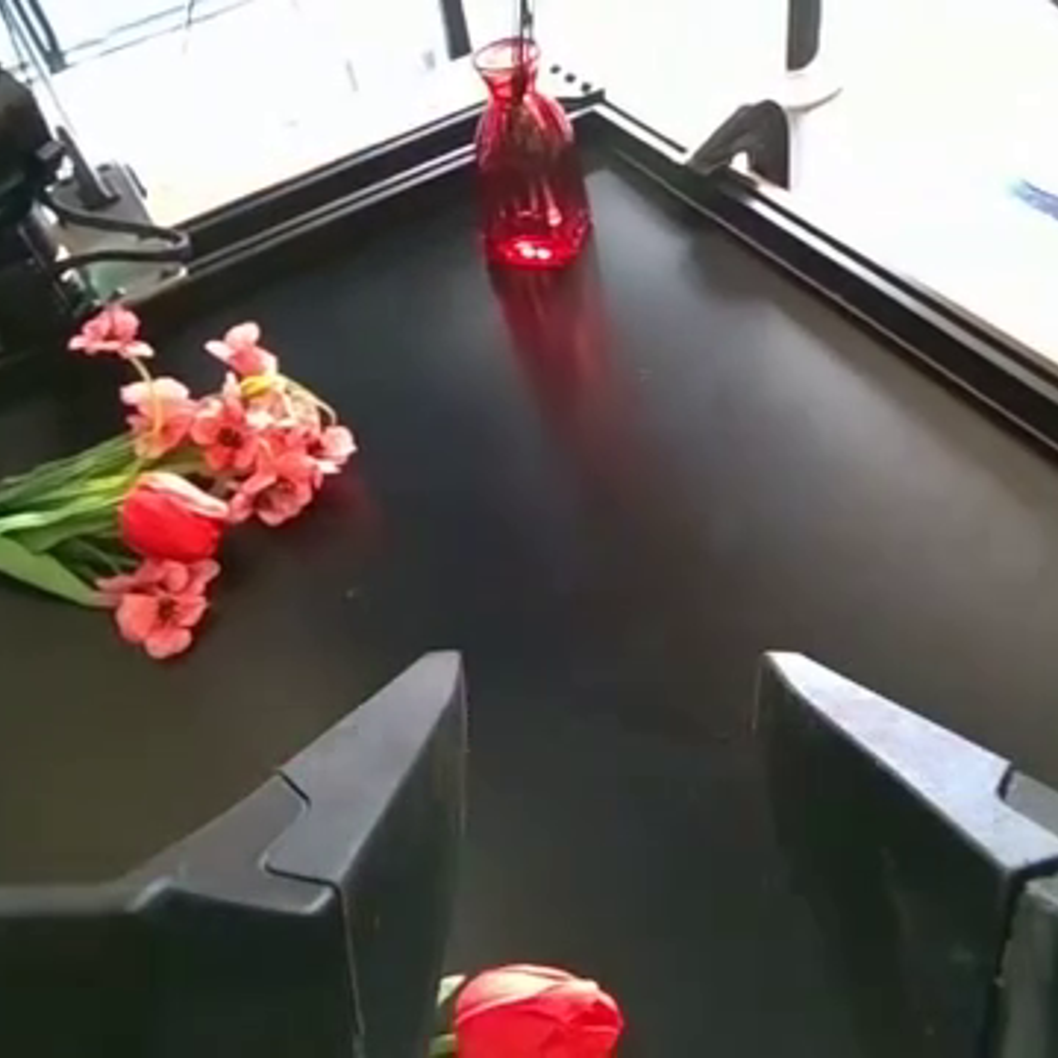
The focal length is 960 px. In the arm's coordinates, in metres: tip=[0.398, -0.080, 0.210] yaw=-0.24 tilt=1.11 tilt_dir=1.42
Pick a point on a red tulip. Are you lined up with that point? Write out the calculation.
Red tulip: at (539, 1018)
Going straight down, the gripper lands: below the image
Gap right in the image ≈ -0.043 m
Gap up in the image ≈ 0.018 m
Image right, in the arm's axes = (cos(yaw), sin(yaw)) = (cos(-0.24), sin(-0.24)) = (0.971, -0.238)
Image up, in the arm's axes = (-sin(yaw), cos(yaw)) = (0.238, 0.971)
Move = gap right × image right + gap up × image up = -0.043 × (0.971, -0.238) + 0.018 × (0.238, 0.971) = (-0.037, 0.028) m
Goal = tip + move = (0.398, -0.080) + (-0.037, 0.028) = (0.361, -0.052) m
Length of the move = √((-0.037)² + 0.028²) = 0.046 m
Lined up (within 0.02 m)? 0.046 ≥ 0.02, so no
